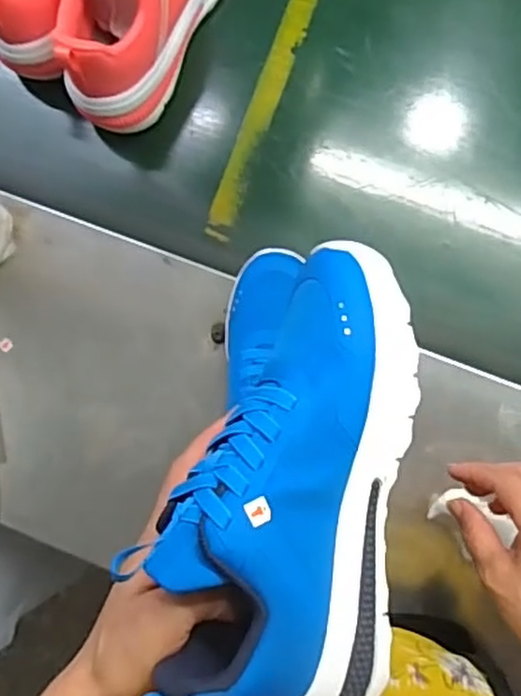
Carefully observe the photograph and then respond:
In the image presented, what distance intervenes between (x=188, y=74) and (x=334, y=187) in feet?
0.587

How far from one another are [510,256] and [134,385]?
0.339 meters

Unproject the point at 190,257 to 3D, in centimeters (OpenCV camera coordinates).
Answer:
(-5.9, -7.6, 59.6)

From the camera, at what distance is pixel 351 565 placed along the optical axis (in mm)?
323

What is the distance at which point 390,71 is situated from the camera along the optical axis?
609 mm

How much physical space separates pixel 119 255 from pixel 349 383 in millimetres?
334

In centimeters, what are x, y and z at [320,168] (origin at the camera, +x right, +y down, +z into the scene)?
(5.2, -15.4, 60.7)

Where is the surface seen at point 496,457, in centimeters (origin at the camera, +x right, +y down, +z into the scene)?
(19.1, 8.9, 55.7)

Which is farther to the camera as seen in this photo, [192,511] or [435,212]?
[435,212]

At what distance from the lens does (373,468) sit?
1.093ft

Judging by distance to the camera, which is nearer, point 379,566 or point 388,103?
point 379,566

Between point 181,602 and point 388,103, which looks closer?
point 181,602

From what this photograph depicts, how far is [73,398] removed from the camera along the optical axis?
0.610 metres

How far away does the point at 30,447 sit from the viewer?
60.7cm

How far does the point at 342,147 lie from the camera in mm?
608

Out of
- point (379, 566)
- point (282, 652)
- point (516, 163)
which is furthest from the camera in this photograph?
point (516, 163)

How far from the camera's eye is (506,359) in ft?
1.886

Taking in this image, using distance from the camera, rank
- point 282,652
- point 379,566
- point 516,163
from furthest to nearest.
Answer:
point 516,163 > point 379,566 > point 282,652

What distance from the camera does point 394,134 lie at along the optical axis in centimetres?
60.3

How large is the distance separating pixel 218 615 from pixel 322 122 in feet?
1.432

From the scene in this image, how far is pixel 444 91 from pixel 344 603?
1.500 ft

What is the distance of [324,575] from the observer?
0.316 meters

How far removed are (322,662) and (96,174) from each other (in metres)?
0.488
